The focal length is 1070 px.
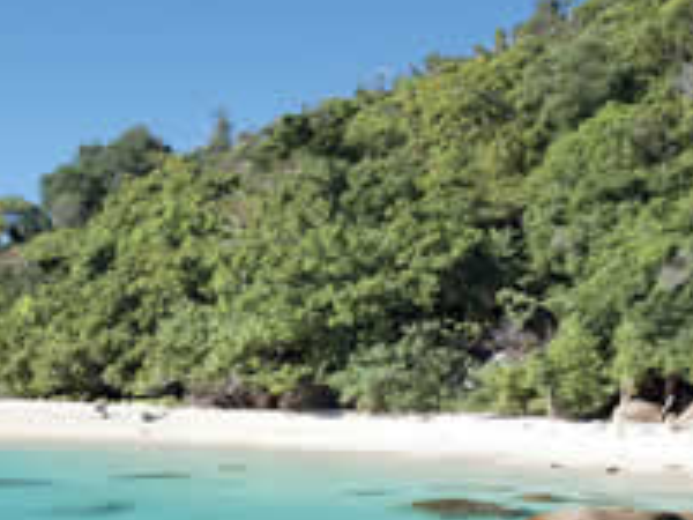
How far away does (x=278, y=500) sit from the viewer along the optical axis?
91.4 ft

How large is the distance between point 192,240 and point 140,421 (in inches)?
547

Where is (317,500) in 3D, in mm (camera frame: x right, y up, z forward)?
(-846, -6259, 27820)

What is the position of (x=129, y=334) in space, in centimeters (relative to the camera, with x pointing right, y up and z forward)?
(-1230, -418, 5939)

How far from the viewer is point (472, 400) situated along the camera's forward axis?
44777mm

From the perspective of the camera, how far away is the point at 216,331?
52.2 m

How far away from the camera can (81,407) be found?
5647 centimetres

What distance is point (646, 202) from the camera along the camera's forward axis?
47.7m

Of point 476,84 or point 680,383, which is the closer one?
point 680,383

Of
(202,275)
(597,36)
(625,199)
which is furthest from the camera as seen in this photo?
(597,36)

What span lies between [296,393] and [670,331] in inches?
694

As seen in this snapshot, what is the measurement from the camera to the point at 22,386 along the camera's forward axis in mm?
63995

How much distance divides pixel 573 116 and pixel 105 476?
4037 cm

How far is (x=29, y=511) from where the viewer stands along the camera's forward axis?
84.1 feet

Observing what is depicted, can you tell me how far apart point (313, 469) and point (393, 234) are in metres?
17.1

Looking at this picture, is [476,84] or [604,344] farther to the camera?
[476,84]

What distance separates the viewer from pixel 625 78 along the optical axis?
67.0 metres

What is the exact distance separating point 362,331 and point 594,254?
997 centimetres

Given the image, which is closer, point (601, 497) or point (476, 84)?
point (601, 497)

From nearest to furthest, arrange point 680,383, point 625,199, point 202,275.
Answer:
point 680,383 → point 625,199 → point 202,275

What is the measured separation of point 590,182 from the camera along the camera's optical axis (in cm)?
4928

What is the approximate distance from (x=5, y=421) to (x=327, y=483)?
103 ft

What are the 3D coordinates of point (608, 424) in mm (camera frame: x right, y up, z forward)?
(8676, -5794, 39230)
